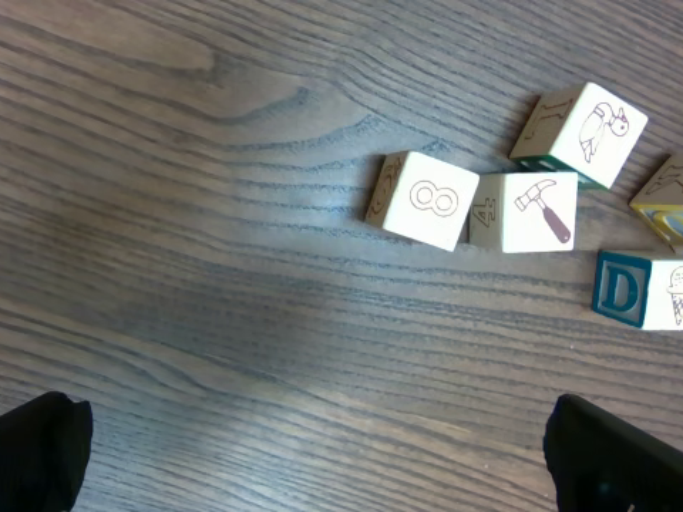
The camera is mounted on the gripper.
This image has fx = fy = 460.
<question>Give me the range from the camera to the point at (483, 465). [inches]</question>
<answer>About 9.0 in from the camera.</answer>
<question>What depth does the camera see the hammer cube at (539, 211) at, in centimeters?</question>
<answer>It's about 18.2 cm away.</answer>
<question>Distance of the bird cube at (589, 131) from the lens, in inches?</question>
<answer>About 7.1 in from the camera.</answer>
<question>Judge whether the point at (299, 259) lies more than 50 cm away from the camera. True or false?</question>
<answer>false</answer>
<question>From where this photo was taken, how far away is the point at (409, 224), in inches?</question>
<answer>Roughly 6.8 in.</answer>
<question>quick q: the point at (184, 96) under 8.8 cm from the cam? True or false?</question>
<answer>false</answer>
